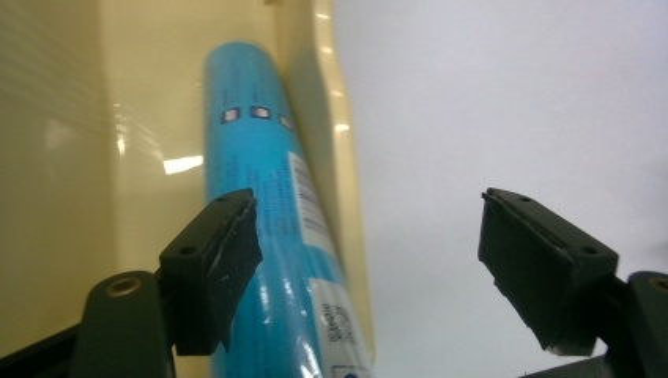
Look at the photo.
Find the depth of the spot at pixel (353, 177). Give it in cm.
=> Depth: 15.5 centimetres.
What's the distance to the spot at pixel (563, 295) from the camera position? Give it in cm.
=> Maybe 7.0 centimetres.
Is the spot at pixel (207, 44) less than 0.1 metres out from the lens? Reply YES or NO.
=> NO
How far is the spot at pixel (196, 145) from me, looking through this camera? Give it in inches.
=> 11.3 inches, roughly.
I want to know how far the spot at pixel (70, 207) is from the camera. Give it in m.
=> I'd estimate 0.232 metres.
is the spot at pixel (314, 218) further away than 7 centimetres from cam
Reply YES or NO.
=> YES
